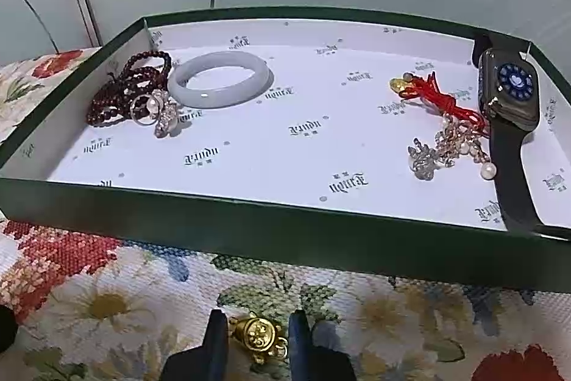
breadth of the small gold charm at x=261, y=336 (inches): 0.5
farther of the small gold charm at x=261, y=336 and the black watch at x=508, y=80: black watch
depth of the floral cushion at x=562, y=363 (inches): 4.1
